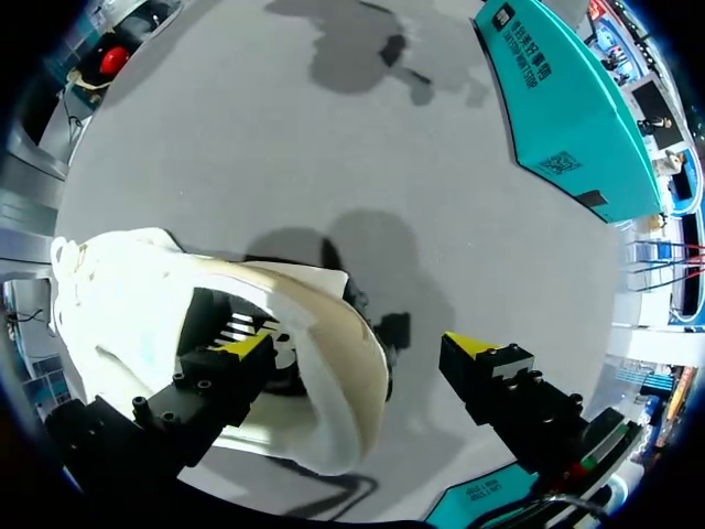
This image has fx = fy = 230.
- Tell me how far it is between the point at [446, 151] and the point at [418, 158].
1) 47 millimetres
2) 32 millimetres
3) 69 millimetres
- 2) 32 millimetres
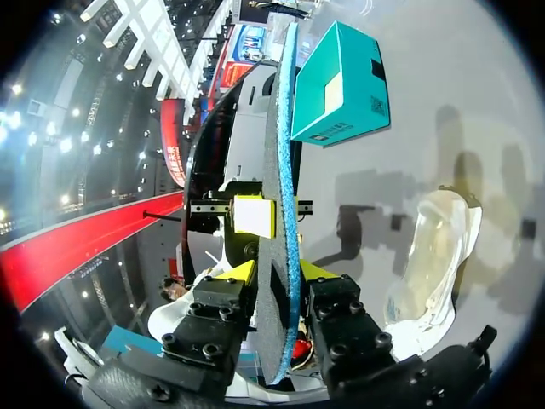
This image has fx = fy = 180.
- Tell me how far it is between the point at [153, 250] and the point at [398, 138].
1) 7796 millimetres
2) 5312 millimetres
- 1) 7796 millimetres
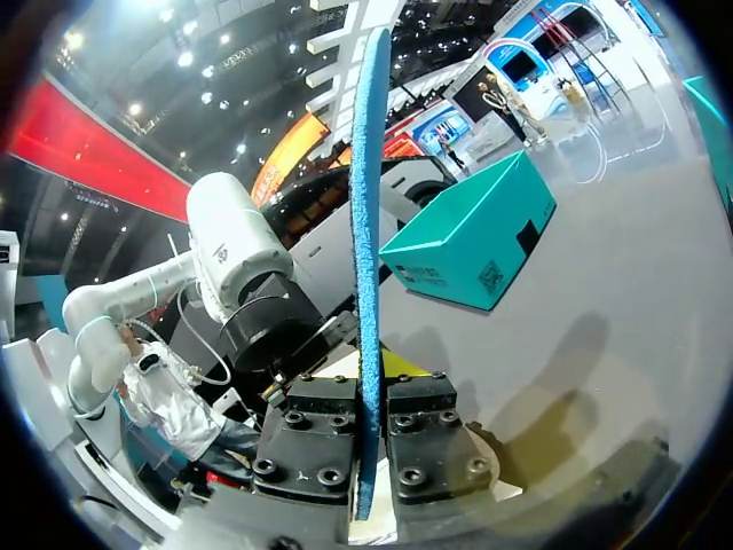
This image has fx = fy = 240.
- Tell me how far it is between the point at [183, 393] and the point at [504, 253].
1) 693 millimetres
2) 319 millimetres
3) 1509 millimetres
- 3) 1509 millimetres
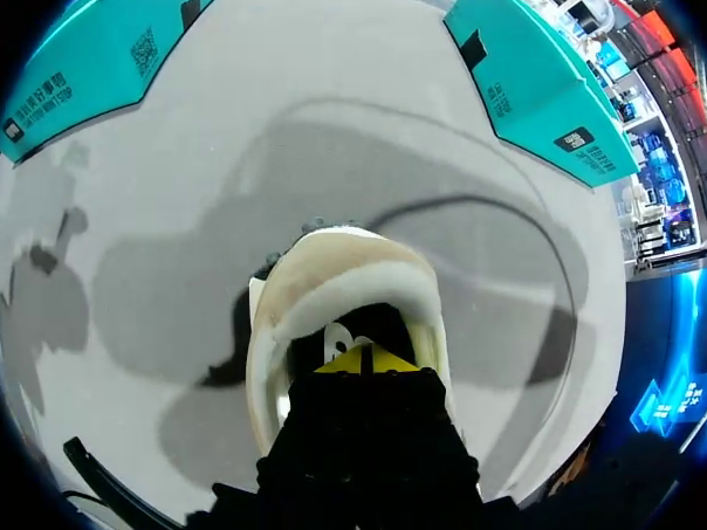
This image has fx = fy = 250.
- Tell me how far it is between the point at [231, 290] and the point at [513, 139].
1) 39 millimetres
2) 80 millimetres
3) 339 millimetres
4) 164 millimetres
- 3) 339 millimetres
